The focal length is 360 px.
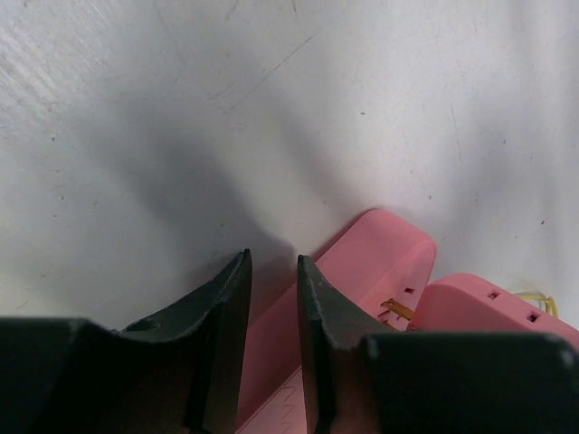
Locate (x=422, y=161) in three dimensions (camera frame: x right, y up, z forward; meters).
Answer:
(0.063, 0.027, 0.166)

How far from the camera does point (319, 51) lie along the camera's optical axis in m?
0.123

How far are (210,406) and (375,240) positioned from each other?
0.099 meters

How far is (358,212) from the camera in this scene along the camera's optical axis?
0.165 metres

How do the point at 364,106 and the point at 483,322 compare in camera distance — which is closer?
the point at 483,322

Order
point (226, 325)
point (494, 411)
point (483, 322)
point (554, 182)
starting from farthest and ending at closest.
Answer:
point (554, 182), point (483, 322), point (226, 325), point (494, 411)

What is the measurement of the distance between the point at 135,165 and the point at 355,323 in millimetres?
87

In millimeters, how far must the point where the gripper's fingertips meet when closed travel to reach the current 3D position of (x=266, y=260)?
10

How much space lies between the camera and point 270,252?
15.7cm

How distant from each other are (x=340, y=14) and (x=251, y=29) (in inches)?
1.25

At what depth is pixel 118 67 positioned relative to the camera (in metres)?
0.102

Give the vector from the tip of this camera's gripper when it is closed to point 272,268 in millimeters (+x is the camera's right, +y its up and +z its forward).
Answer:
(-1, -5, 13)

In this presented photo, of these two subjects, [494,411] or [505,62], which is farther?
[505,62]

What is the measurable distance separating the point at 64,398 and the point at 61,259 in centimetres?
10.8

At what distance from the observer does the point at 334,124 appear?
138 mm

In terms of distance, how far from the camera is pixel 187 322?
77 millimetres

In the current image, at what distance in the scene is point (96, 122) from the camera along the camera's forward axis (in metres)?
0.107

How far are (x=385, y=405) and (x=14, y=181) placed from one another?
121 mm

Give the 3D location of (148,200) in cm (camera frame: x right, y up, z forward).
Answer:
(-4.9, 0.7, 12.5)

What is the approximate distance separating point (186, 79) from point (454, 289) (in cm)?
11.3

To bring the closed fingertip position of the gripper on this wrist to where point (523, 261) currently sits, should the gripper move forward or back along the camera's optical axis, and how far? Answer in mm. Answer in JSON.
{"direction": "forward", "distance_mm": 99}

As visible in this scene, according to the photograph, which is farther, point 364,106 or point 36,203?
point 364,106

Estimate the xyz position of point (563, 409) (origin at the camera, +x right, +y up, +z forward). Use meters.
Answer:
(0.023, -0.016, 0.030)

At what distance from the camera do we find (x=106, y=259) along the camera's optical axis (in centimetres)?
12.9

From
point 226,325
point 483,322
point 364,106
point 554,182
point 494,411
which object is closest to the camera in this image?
point 494,411

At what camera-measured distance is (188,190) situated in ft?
0.423

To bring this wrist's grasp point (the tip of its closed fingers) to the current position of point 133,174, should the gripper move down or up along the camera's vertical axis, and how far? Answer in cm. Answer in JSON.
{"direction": "up", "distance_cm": 3.3}
